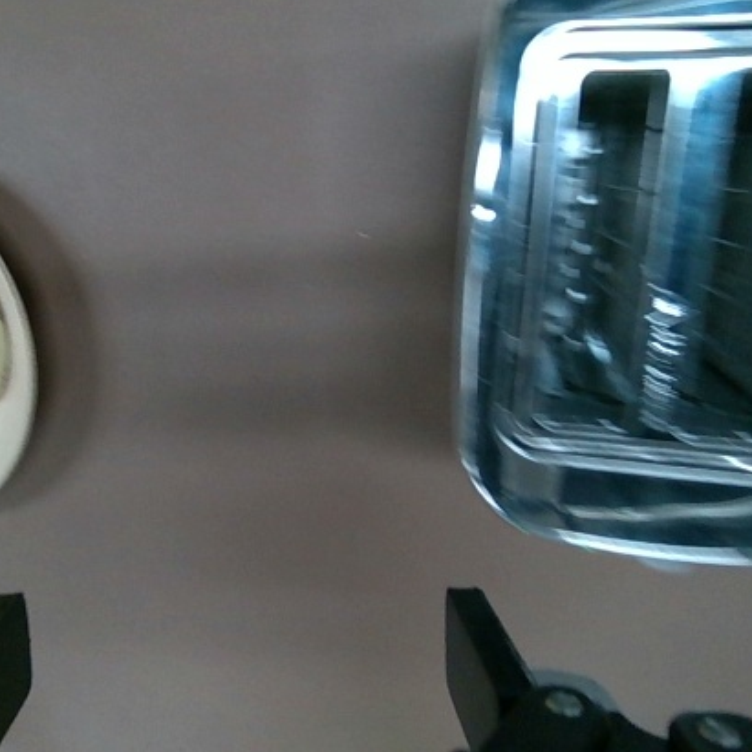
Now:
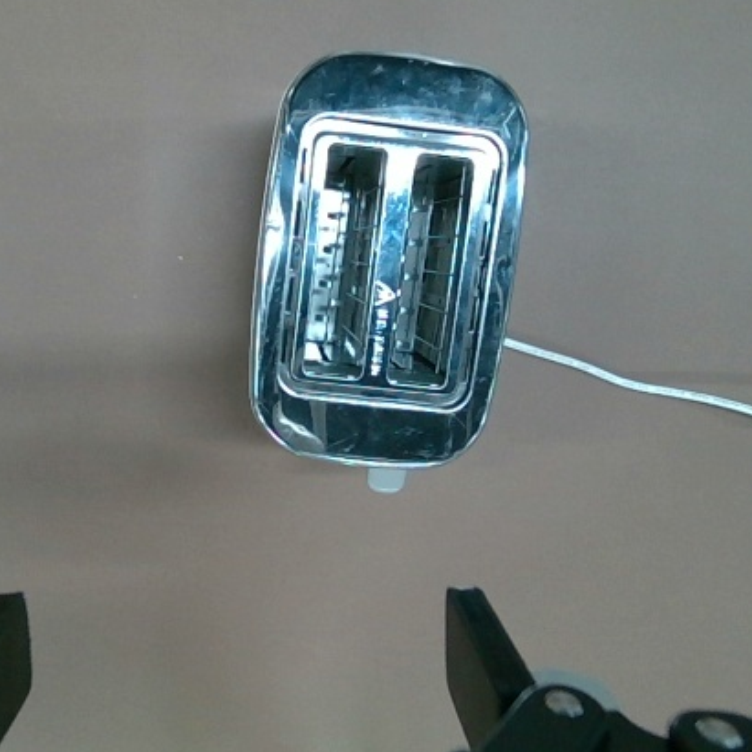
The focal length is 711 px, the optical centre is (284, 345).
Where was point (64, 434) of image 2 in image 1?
[238, 448]
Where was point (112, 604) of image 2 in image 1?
[303, 635]
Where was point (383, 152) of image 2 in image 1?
[663, 75]
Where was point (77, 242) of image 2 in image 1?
[236, 224]
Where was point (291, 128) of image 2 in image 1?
[507, 53]
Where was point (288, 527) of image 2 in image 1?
[511, 564]
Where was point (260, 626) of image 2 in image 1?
hidden
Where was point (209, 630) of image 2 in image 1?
[416, 673]
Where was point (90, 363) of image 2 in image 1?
[261, 367]
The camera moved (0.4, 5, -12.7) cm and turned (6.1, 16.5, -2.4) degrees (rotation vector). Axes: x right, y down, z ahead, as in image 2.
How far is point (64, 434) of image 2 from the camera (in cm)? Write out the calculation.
In image 1: (238, 448)
Lens distortion: small
With the camera's turn undone = (238, 448) rotated by (-6.1, -16.5, 2.4) degrees = (12, 530)
Parallax in y = 530 - 434 = 96 px
Pixels from centre = 530 - 345 = 185 px
Depth = (focal length · move down - pixels from centre · move ahead) / parallax = (711 · 5 - 185 · (-12.7)) / 96 = (3555 - (-2349.5)) / 96 = 5904.5 / 96 = 61.5 cm
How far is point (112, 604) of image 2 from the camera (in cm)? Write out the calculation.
In image 1: (303, 635)
Lens distortion: small
With the camera's turn undone = (303, 635) rotated by (-6.1, -16.5, 2.4) degrees = (74, 738)
Parallax in y = 738 - 604 = 134 px
Pixels from centre = 738 - 345 = 393 px
Depth = (focal length · move down - pixels from centre · move ahead) / parallax = (711 · 5 - 393 · (-12.7)) / 134 = (3555 - (-4991.1)) / 134 = 8546.1 / 134 = 63.8 cm
